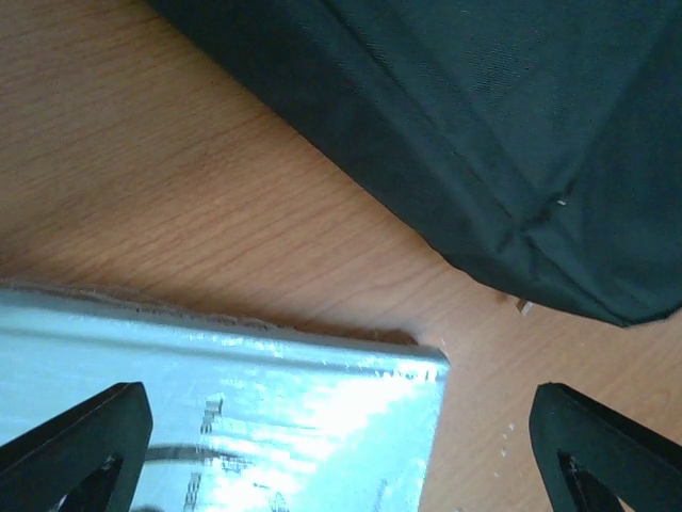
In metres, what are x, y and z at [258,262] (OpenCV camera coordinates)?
(-0.031, 0.002, 0.167)

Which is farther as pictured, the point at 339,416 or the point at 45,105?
the point at 339,416

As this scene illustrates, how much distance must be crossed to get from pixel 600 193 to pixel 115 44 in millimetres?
203

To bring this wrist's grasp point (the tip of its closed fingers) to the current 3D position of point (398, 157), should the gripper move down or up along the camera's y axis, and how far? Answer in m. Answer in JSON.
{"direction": "up", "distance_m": 0.069}

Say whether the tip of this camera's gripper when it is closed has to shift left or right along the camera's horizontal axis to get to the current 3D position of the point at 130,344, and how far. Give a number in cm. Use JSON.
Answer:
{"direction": "left", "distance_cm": 6.7}

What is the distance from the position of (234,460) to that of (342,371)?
0.165 ft

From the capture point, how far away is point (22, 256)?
136 mm

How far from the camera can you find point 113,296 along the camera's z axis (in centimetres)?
14.7

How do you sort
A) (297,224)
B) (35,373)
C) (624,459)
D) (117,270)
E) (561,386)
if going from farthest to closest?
(297,224)
(117,270)
(35,373)
(561,386)
(624,459)

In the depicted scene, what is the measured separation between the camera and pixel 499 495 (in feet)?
0.767

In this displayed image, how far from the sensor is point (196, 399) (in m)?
0.142

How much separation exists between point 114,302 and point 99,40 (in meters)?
0.089

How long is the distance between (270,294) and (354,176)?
0.058m

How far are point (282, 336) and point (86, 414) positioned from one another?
8.5 cm

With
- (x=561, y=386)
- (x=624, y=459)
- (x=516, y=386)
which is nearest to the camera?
(x=624, y=459)

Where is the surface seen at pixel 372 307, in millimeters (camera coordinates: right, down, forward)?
(16, 22, 190)

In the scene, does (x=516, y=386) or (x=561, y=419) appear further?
(x=516, y=386)

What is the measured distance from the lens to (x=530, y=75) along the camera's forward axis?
0.526 ft

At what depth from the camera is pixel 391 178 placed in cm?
15.3

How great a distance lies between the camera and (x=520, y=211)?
6.51 inches

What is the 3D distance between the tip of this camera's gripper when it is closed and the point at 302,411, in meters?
0.068

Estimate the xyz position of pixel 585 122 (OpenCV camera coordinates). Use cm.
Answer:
(10.6, -5.8, 17.6)

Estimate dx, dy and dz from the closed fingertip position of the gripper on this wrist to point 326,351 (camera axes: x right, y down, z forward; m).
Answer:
(-0.005, 0.001, 0.065)

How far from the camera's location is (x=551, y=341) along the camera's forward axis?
0.239 meters

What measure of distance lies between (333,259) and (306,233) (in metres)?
0.017

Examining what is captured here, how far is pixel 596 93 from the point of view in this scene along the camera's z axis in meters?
0.176

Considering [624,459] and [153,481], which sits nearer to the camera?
[624,459]
